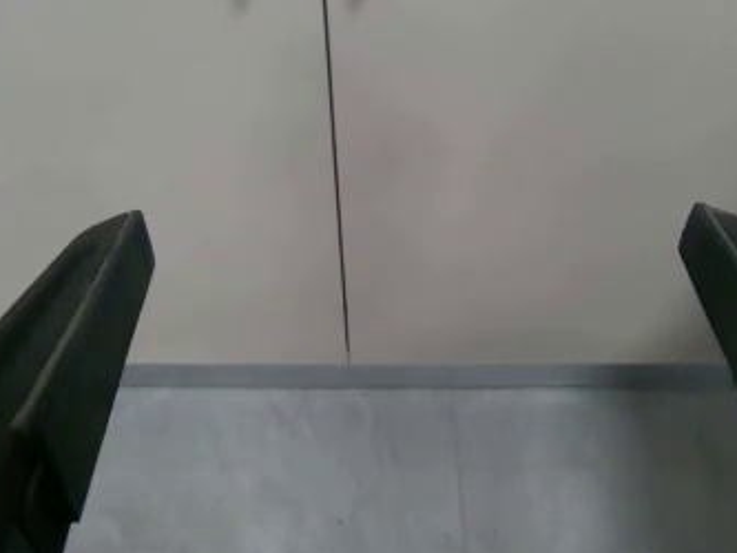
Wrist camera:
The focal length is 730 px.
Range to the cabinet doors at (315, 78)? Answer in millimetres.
About 565 millimetres.
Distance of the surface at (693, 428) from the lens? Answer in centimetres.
About 88.9 centimetres.
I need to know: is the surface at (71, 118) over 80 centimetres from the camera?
No.
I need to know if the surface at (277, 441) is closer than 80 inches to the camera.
Yes.
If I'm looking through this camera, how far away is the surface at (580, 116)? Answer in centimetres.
About 58.5 centimetres.
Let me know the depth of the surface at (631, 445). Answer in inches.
About 34.5 inches.
